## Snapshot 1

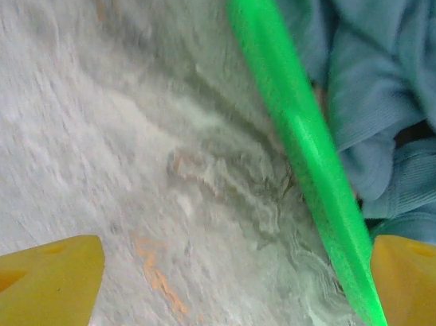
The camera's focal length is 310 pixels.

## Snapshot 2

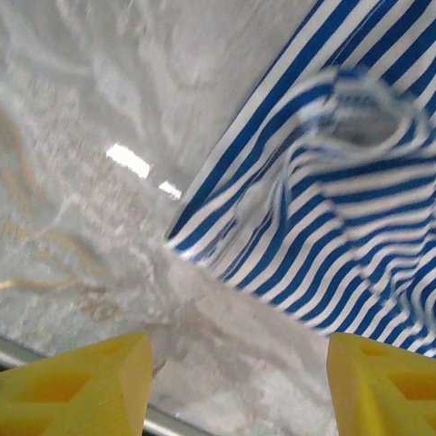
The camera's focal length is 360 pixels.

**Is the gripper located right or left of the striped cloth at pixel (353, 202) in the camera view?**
Left

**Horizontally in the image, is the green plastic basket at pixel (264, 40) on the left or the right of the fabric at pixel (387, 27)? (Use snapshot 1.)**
Left

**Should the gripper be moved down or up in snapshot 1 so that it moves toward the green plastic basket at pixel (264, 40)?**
Up

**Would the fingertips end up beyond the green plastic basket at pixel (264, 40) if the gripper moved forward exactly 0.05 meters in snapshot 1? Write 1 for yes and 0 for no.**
0

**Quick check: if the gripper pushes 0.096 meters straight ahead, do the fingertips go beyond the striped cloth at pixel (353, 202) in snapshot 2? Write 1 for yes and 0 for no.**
1

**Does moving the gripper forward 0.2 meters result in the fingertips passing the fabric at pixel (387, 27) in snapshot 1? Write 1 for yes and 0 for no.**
1

